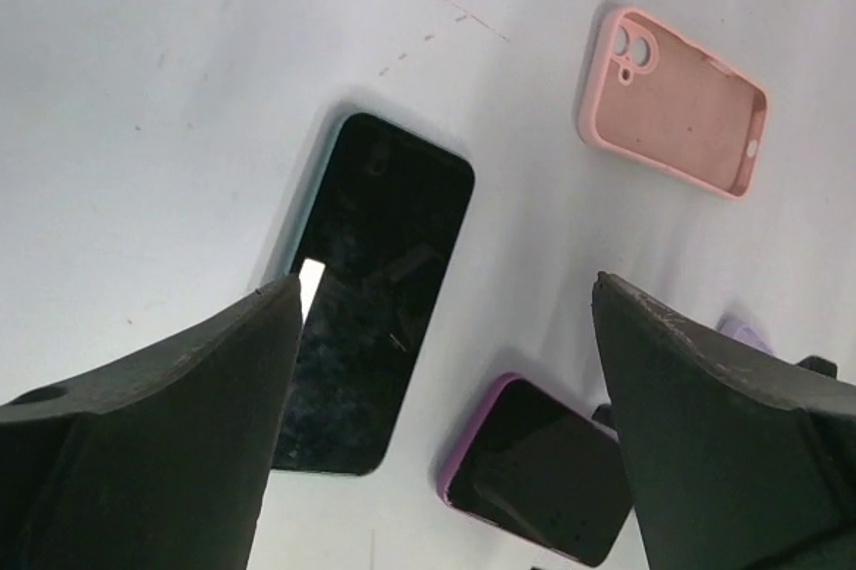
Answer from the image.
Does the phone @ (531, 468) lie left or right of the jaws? right
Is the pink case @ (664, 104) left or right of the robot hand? right
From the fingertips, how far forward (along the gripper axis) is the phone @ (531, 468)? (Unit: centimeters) approx. 1.0 centimeters
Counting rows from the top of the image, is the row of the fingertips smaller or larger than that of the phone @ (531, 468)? smaller
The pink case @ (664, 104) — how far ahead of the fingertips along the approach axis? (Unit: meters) approx. 0.181 meters
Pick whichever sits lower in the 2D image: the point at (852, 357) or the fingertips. the point at (852, 357)
